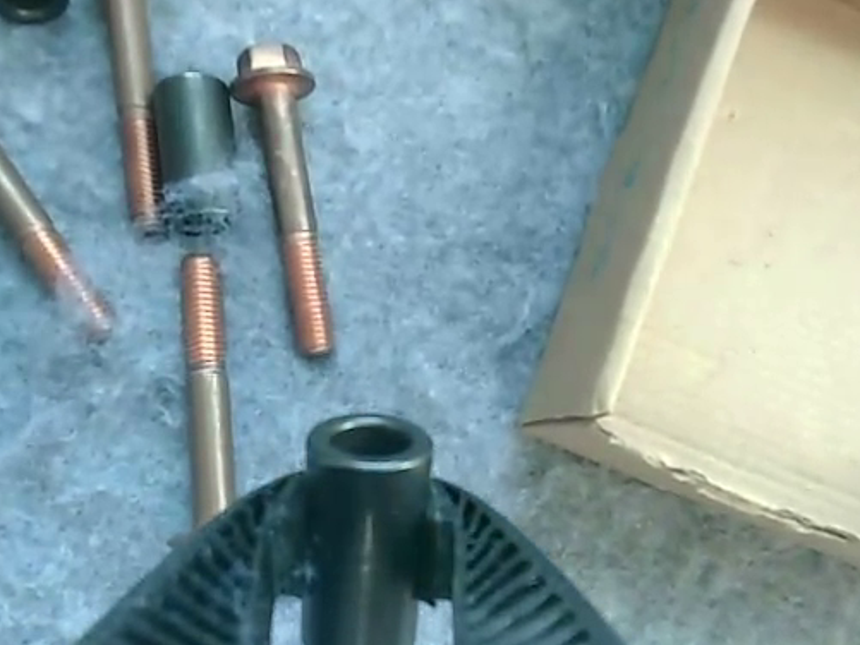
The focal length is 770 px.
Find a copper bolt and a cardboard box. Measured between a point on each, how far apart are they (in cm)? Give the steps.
Copper bolt: at (272, 79), depth ≈ 18.4 cm
Cardboard box: at (740, 352), depth ≈ 20.3 cm
Gap across the image ≈ 13.6 cm
Depth gap = 20.3 - 18.4 = 1.9 cm
Total distance = √(gap across the image² + depth gap²) = √(13.6² + 1.9²) = 13.7 cm
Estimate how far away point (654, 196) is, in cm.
15.4
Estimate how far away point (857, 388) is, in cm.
20.6
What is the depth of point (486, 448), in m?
0.192
